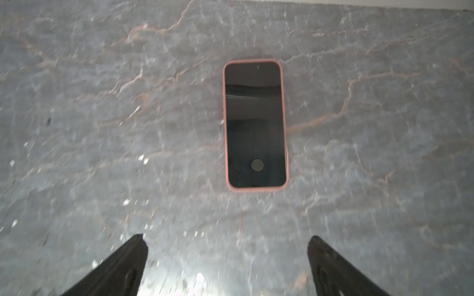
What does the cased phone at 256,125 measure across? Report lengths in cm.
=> around 7.6cm
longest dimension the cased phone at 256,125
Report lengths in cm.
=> around 15.9cm
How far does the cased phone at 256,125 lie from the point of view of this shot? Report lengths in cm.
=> around 20.8cm
